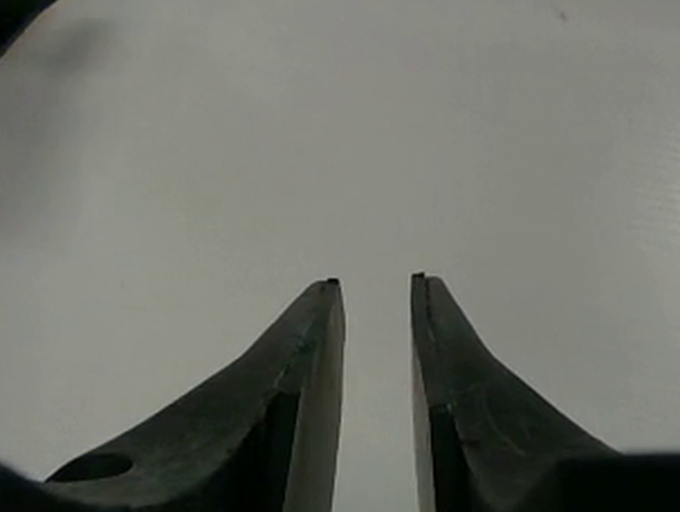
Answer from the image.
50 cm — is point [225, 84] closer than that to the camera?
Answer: Yes
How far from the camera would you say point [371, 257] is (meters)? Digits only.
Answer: 0.300
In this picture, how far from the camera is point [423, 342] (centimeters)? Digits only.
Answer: 11.3
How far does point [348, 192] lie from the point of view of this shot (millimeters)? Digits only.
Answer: 308
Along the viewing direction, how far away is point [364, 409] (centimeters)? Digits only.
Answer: 29.0
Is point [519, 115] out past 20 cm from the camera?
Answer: Yes
